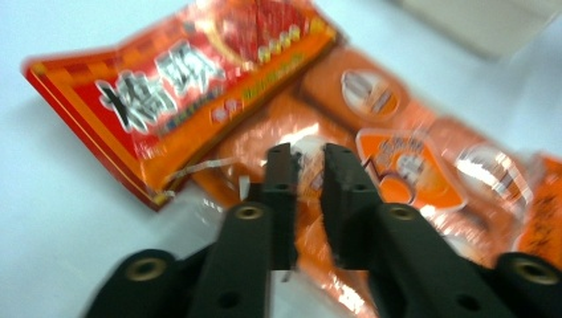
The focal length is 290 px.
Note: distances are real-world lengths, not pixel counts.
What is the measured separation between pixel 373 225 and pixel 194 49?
144 millimetres

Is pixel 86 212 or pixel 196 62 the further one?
pixel 196 62

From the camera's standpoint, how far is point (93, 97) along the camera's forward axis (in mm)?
135

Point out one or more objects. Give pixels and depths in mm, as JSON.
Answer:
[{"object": "orange pack", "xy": [398, 179], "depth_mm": 137}]

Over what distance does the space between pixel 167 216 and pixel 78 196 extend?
0.040 metres

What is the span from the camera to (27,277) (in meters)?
0.109

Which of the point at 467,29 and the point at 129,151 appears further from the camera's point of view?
the point at 467,29

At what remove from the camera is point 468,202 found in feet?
0.463

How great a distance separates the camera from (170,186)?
13.2 centimetres

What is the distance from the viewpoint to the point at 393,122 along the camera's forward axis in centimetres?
15.5

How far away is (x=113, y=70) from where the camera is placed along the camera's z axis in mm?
146

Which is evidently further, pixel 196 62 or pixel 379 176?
pixel 196 62

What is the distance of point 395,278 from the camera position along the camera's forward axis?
6.0 centimetres

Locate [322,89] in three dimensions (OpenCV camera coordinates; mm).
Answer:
(24, -39, 160)

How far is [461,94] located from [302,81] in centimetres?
13.9

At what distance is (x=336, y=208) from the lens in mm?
84

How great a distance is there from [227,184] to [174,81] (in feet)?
0.215

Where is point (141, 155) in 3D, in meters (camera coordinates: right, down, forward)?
(-0.064, -0.001, 0.132)
